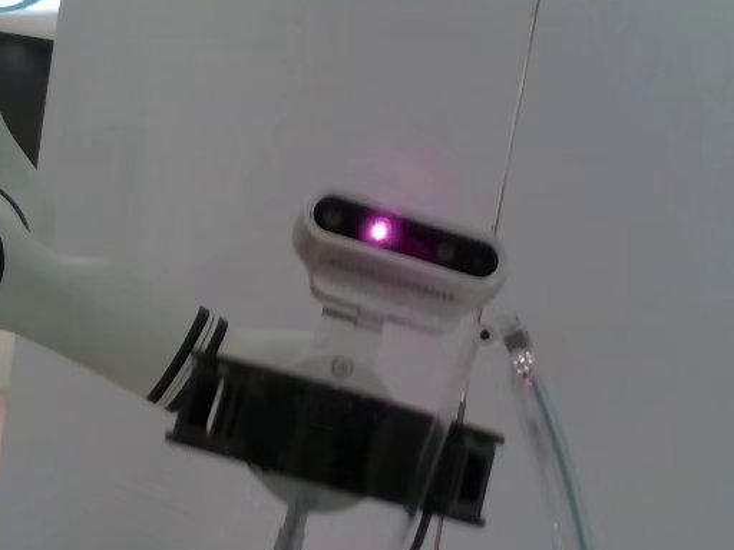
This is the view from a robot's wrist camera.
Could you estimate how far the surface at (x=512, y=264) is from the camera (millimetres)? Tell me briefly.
From where the picture was taken, the surface at (x=512, y=264) is about 766 millimetres away.
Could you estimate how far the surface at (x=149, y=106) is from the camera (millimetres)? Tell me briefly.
From where the picture was taken, the surface at (x=149, y=106) is about 759 millimetres away.
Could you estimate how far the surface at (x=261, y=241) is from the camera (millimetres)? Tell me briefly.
From where the picture was taken, the surface at (x=261, y=241) is about 769 millimetres away.
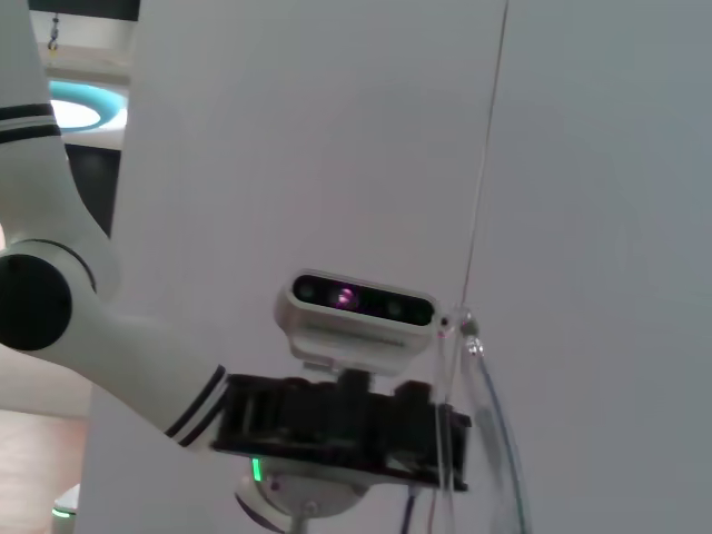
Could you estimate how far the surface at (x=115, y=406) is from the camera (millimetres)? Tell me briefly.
From where the picture was taken, the surface at (x=115, y=406) is about 772 millimetres away.
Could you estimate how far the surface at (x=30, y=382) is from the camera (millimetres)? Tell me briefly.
From where the picture was taken, the surface at (x=30, y=382) is about 3060 millimetres away.
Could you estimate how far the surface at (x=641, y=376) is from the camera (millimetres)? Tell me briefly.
From where the picture was taken, the surface at (x=641, y=376) is about 752 millimetres away.
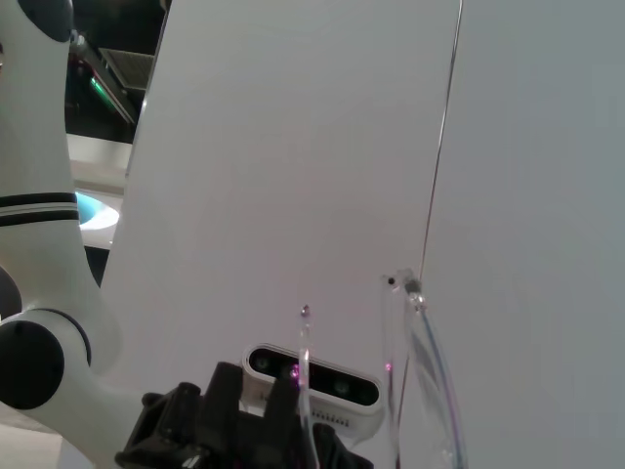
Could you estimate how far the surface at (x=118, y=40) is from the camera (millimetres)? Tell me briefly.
From where the picture was taken, the surface at (x=118, y=40) is about 3760 millimetres away.
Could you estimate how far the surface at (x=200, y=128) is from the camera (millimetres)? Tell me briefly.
From where the picture was taken, the surface at (x=200, y=128) is about 797 millimetres away.
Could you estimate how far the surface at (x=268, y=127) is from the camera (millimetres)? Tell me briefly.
From where the picture was taken, the surface at (x=268, y=127) is about 796 millimetres away.
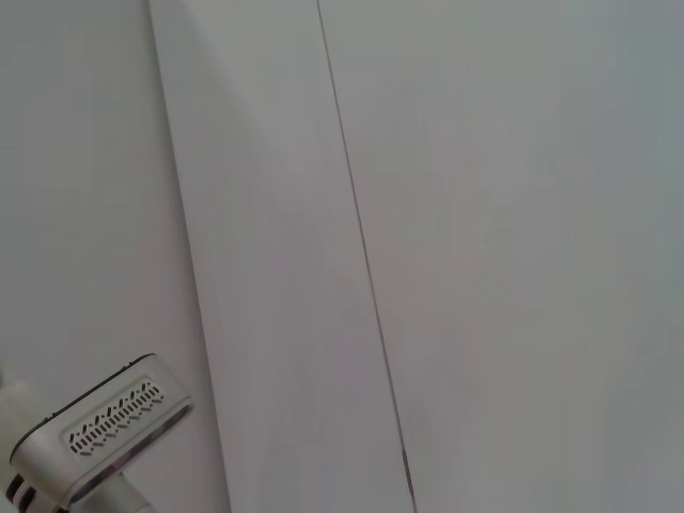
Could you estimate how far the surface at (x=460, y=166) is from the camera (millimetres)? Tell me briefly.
From where the picture was taken, the surface at (x=460, y=166) is about 628 millimetres away.
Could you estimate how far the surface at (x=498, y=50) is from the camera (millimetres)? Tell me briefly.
From where the picture was taken, the surface at (x=498, y=50) is about 591 millimetres away.
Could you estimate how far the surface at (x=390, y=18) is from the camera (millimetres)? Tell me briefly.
From where the picture was taken, the surface at (x=390, y=18) is about 685 millimetres away.
